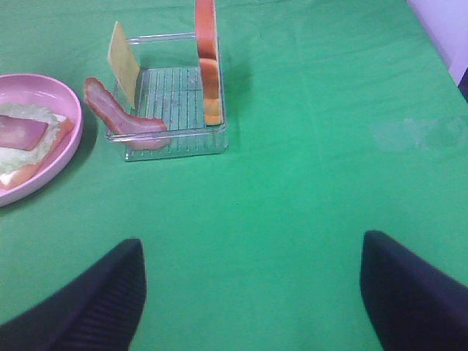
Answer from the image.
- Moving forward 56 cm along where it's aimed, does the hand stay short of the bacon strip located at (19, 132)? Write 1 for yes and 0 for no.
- 0
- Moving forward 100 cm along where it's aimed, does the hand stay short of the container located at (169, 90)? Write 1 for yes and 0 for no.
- 0
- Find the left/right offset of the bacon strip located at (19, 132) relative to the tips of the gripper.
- Probably 25.5 cm left.
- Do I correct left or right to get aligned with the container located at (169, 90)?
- Should be left.
